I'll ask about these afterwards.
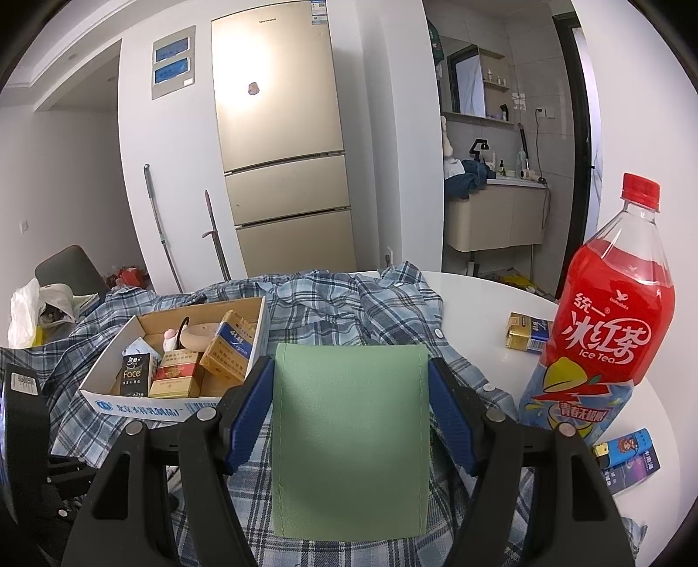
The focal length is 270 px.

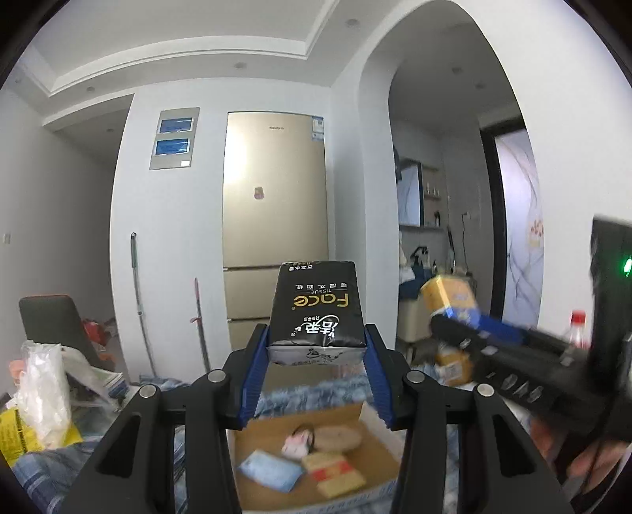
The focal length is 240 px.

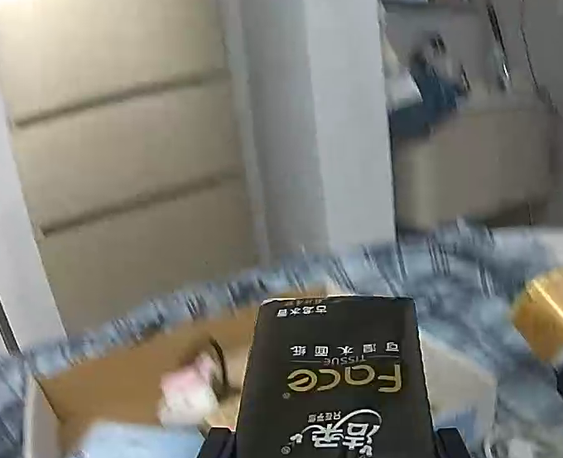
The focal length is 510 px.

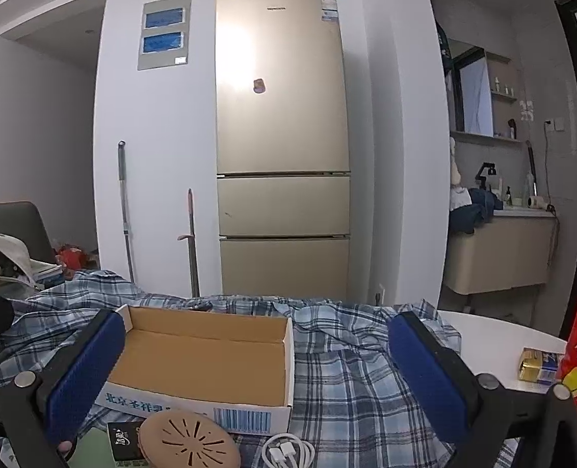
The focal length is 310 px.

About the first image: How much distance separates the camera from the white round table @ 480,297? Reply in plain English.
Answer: From where the picture was taken, the white round table @ 480,297 is about 0.383 metres away.
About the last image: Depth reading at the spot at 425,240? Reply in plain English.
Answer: The spot at 425,240 is at a depth of 1.323 metres.
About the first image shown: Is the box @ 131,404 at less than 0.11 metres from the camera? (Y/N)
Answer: N.
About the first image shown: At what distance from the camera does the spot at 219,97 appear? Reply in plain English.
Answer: Looking through the camera, the spot at 219,97 is about 0.807 metres away.
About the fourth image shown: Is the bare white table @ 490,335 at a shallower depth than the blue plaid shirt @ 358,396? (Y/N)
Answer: N.
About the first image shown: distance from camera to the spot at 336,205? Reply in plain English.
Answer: Looking through the camera, the spot at 336,205 is about 1.116 metres away.
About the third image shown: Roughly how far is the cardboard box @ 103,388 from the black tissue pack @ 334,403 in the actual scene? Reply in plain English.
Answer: From the cardboard box @ 103,388 to the black tissue pack @ 334,403 it is 0.269 metres.
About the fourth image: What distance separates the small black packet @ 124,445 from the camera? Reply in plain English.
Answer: The camera is separated from the small black packet @ 124,445 by 0.176 metres.
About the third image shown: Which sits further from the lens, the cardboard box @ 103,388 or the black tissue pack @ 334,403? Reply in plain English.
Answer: Comparing how far the black tissue pack @ 334,403 and the cardboard box @ 103,388 are from the camera, the farther is the cardboard box.
